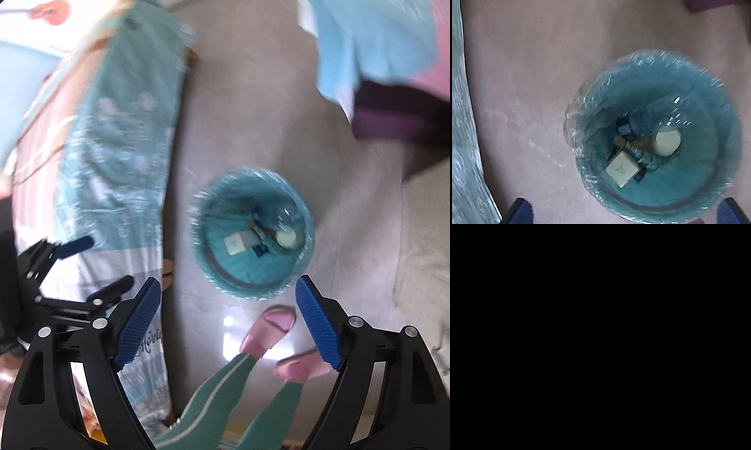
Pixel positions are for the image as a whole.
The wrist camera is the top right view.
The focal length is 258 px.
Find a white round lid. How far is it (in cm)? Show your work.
Position in the image: (667, 142)
Edge pixels: (652, 142), (681, 142)
Size in the image = 681 − 652 = 29 px
Real size ≈ 6.0 cm
Distance from the camera = focal length × real size ÷ size in the image = 258 × 6.0 ÷ 29 = 53.4 cm
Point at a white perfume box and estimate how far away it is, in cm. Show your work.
Position in the image: (621, 167)
Edge pixels: (613, 159), (631, 178)
Size in the image = √((631 − 613)² + (178 − 159)²) = 26 px
Real size ≈ 4.9 cm
Distance from the camera = focal length × real size ÷ size in the image = 258 × 4.9 ÷ 26 = 48.6 cm
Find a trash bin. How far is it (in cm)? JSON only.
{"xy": [711, 143], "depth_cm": 42.3}
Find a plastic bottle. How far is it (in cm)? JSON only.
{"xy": [643, 154], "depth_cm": 55.0}
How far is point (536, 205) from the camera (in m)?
0.602
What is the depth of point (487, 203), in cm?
45.4
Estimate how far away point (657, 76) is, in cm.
39.3
